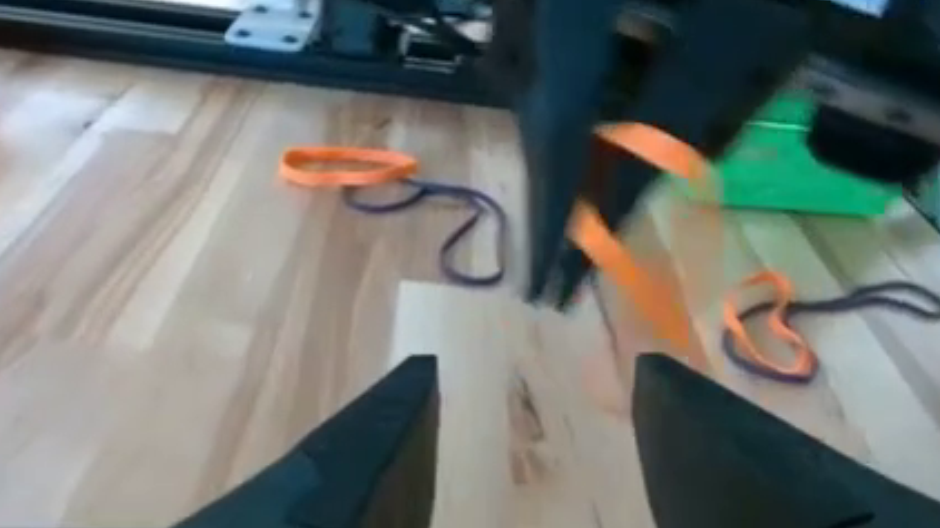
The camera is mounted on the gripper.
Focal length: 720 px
- Suppose the green basket seen at (774, 177) gets flicked horizontally so it leaves the picture as soon as possible. Does it go left or right?
- Right
- Pushed sideways the long way to the frame's border, which border does the green basket seen at (774, 177) hit, right or left?
- Left
